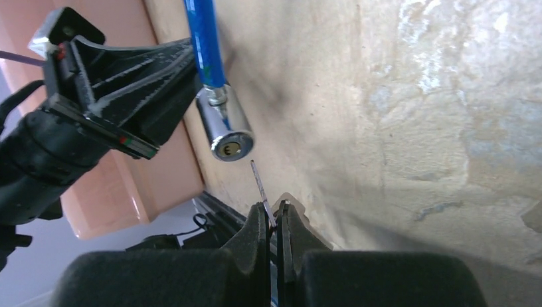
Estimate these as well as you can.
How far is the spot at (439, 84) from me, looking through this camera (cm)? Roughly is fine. That's 8 cm.
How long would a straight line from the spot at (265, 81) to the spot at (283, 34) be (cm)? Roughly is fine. Somewhere around 4 cm.
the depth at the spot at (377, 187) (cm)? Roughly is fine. Roughly 12 cm from the viewpoint.
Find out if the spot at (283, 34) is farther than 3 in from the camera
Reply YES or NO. YES
